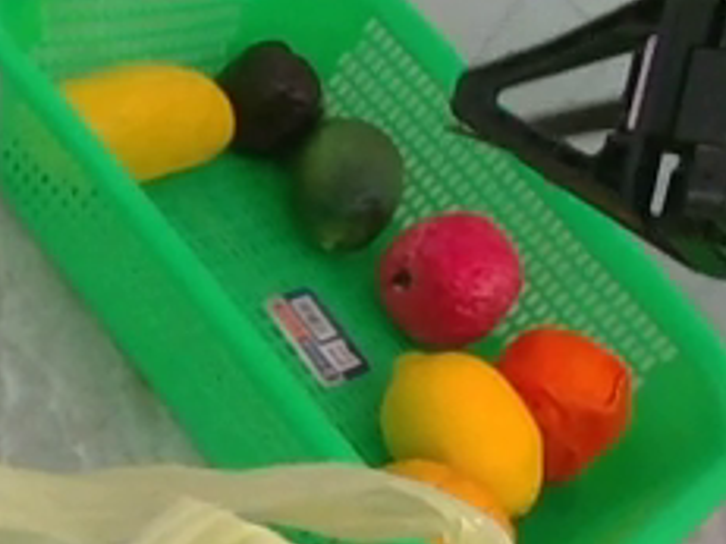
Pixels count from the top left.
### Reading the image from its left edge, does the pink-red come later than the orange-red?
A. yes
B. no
B.

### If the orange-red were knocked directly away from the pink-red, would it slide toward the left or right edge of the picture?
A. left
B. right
B.

